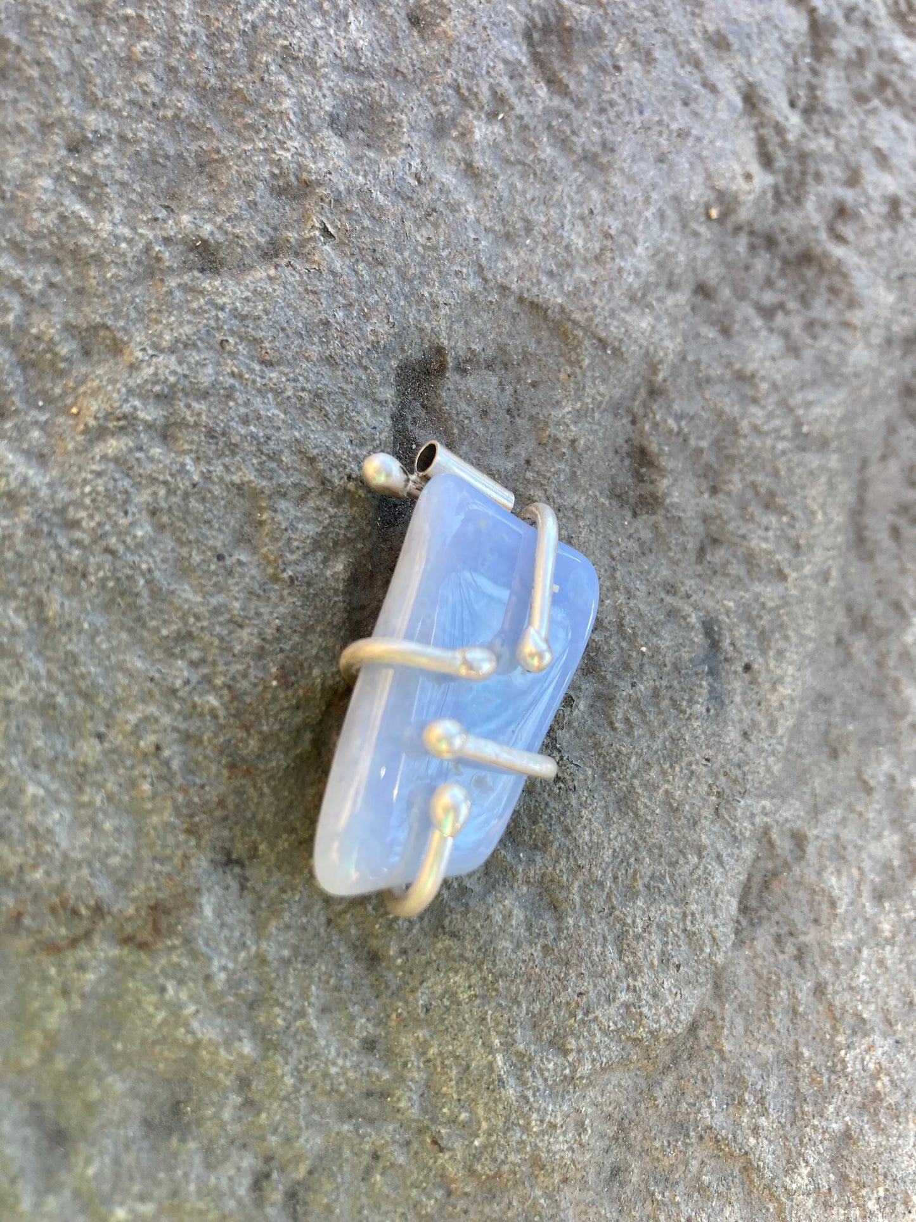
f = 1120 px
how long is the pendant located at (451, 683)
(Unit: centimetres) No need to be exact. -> 4 cm
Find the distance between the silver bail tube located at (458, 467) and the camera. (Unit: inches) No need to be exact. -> 4 in
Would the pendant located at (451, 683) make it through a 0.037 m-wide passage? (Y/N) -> Y
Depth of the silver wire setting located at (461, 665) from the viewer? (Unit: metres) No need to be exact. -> 0.09 m
